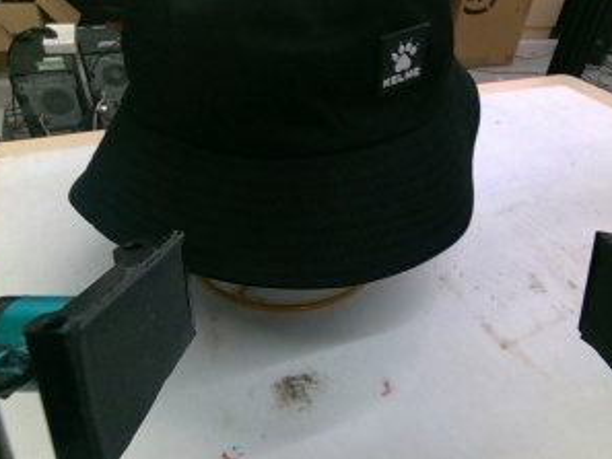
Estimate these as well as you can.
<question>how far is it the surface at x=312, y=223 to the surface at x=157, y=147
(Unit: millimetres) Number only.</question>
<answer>92</answer>
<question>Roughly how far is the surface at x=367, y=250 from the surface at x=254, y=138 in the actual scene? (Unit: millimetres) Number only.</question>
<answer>79</answer>
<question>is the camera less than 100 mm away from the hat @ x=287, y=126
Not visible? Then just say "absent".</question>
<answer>no</answer>
